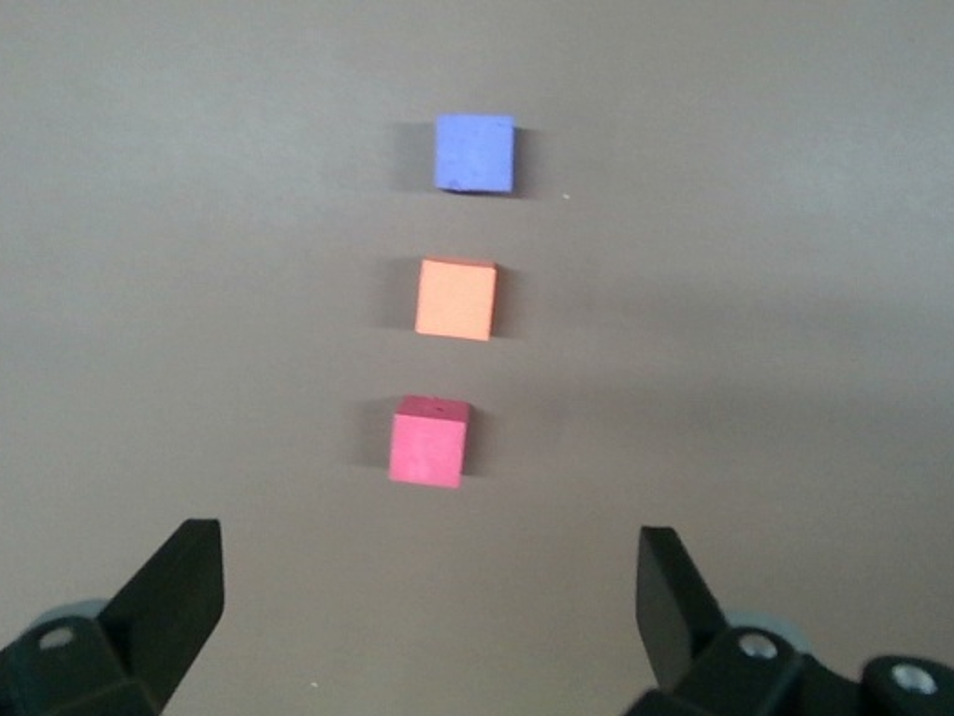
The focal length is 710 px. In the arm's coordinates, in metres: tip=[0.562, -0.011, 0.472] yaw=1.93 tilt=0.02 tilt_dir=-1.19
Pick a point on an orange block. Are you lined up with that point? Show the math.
Orange block: at (456, 292)
Spot straight below the gripper: (475, 330)
Gap right in the image: about -0.015 m
Gap up in the image: about 0.032 m
Image right, in the arm's axes = (cos(yaw), sin(yaw)) = (cos(1.93), sin(1.93)) = (-0.352, 0.936)
Image up, in the arm's axes = (-sin(yaw), cos(yaw)) = (-0.936, -0.352)
Move = gap right * image right + gap up * image up = -0.015 * (-0.352, 0.936) + 0.032 * (-0.936, -0.352) = (-0.025, -0.025) m
New position = tip + move = (0.562, -0.011) + (-0.025, -0.025) = (0.537, -0.036) m
Distance to move = sqrt((-0.025)^2 + (-0.025)^2) = 0.035 m
Lined up (within 0.02 m)? 0.035 >= 0.02, so no
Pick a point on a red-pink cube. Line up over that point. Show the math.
Red-pink cube: at (430, 427)
Spot straight below the gripper: (475, 330)
Gap right in the image: about -0.040 m
Gap up in the image: about -0.083 m
Image right, in the arm's axes = (cos(yaw), sin(yaw)) = (cos(1.93), sin(1.93)) = (-0.352, 0.936)
Image up, in the arm's axes = (-sin(yaw), cos(yaw)) = (-0.936, -0.352)
Move = gap right * image right + gap up * image up = -0.040 * (-0.352, 0.936) + (-0.083) * (-0.936, -0.352) = (0.092, -0.008) m
New position = tip + move = (0.562, -0.011) + (0.092, -0.008) = (0.654, -0.019) m
Distance to move = sqrt(0.092^2 + (-0.008)^2) = 0.092 m
Lined up before moving (within 0.02 m)? 0.092 >= 0.02, so no
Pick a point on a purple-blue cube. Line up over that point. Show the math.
Purple-blue cube: at (476, 144)
Spot straight below the gripper: (475, 330)
Gap right in the image: about 0.004 m
Gap up in the image: about 0.150 m
Image right, in the arm's axes = (cos(yaw), sin(yaw)) = (cos(1.93), sin(1.93)) = (-0.352, 0.936)
Image up, in the arm's axes = (-sin(yaw), cos(yaw)) = (-0.936, -0.352)
Move = gap right * image right + gap up * image up = 0.004 * (-0.352, 0.936) + 0.150 * (-0.936, -0.352) = (-0.142, -0.049) m
New position = tip + move = (0.562, -0.011) + (-0.142, -0.049) = (0.420, -0.060) m
Distance to move = sqrt((-0.142)^2 + (-0.049)^2) = 0.150 m
Lined up before moving (within 0.02 m)? 0.150 >= 0.02, so no
